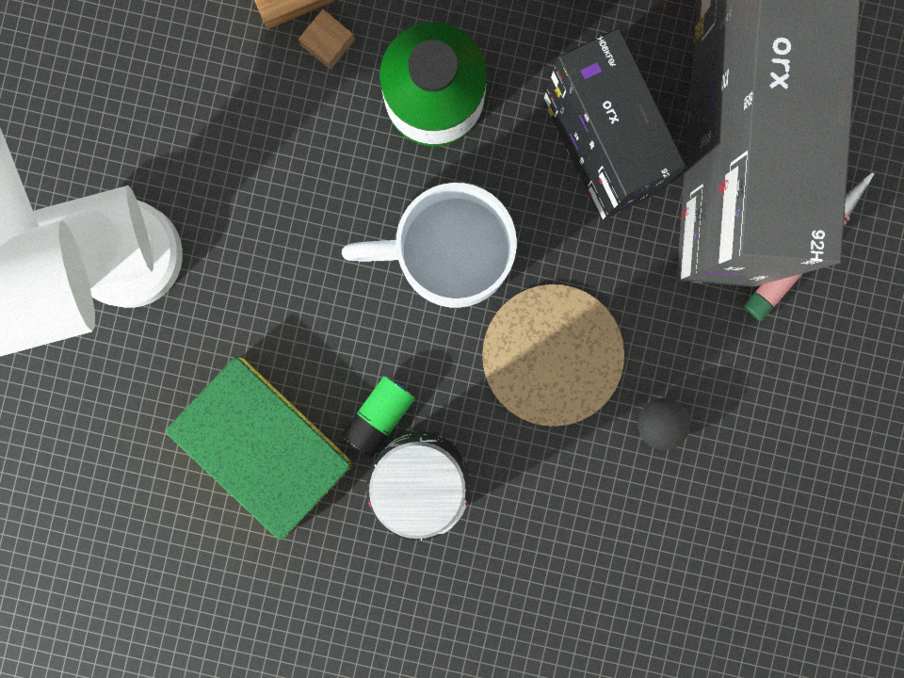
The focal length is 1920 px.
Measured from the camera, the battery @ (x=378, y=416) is 1.28 m away.
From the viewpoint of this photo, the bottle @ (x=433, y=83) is 1.17 m away.
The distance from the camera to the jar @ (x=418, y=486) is 1.17 m.
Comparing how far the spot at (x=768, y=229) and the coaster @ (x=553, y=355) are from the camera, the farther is the coaster @ (x=553, y=355).
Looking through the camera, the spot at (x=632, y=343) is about 1.31 m away.
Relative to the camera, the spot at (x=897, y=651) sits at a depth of 1.30 m.
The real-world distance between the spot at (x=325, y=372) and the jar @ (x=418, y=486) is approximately 0.17 m.
